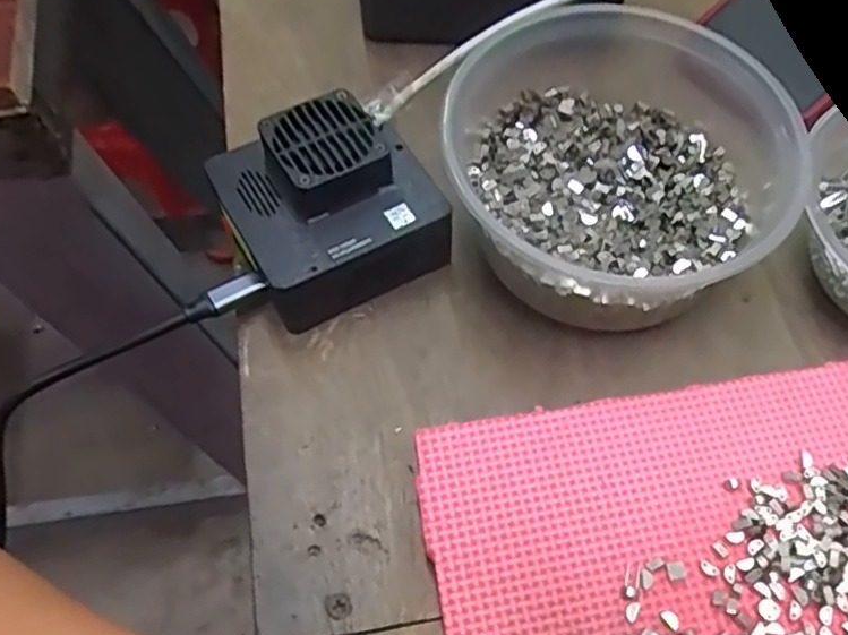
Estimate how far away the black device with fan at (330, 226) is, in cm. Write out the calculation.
Edges: (287, 107), (380, 295)
Actual span ≈ 8.5 cm
Span in pixels = sqrt((380 - 287)^2 + (295 - 107)^2) = 210 px
Focal length ≈ 730 px
Distance = focal length * actual span / span in pixels = 730 * 8.5 / 210 = 29.5 cm
